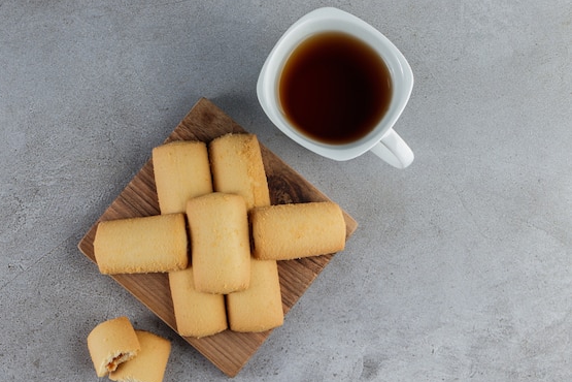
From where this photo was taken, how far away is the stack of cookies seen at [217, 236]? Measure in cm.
53.6
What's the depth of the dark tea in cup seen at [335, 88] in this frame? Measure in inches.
21.7
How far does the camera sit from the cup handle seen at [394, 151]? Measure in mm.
521
